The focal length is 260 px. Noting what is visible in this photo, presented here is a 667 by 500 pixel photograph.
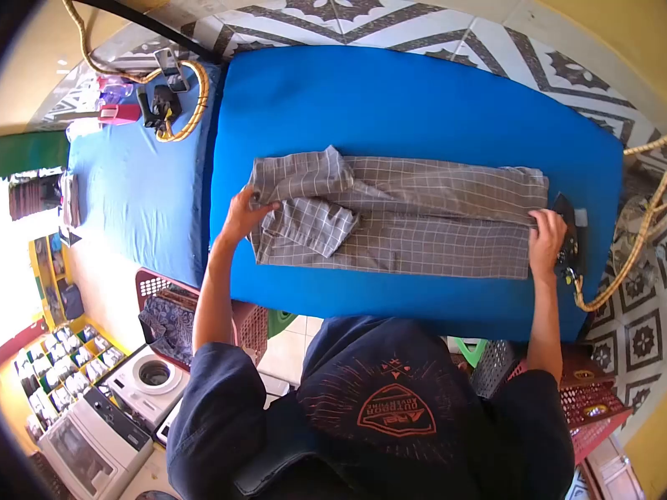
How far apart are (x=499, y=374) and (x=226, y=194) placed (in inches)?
40.13

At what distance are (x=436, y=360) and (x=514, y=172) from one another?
1.355 feet

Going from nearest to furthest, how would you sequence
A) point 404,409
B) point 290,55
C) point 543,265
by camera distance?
1. point 404,409
2. point 543,265
3. point 290,55

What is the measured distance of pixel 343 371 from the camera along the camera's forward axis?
0.924 feet

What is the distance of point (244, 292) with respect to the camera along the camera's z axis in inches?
25.88

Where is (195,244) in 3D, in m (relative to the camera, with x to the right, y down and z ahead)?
(-0.406, -0.014, 0.674)

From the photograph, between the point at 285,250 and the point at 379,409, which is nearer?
the point at 379,409

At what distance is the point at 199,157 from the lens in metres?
0.607

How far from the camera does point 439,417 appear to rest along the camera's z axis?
0.678ft

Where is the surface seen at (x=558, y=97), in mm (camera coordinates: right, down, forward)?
(553, -385, 365)

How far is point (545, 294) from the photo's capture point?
364 millimetres

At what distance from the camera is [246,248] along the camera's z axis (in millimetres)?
623

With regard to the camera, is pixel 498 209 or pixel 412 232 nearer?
pixel 498 209

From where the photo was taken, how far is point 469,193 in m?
0.434

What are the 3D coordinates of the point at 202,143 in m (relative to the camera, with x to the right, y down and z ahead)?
(-0.367, -0.287, 0.598)

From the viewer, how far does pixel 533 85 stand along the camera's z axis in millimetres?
376

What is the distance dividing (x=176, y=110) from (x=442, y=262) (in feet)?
2.761

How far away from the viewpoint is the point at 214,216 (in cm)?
63.7

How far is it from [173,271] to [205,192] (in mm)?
289

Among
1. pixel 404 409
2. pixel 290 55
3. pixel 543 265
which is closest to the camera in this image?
pixel 404 409

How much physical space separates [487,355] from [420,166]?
0.812 meters

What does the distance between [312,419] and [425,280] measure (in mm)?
438

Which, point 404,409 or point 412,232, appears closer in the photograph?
point 404,409
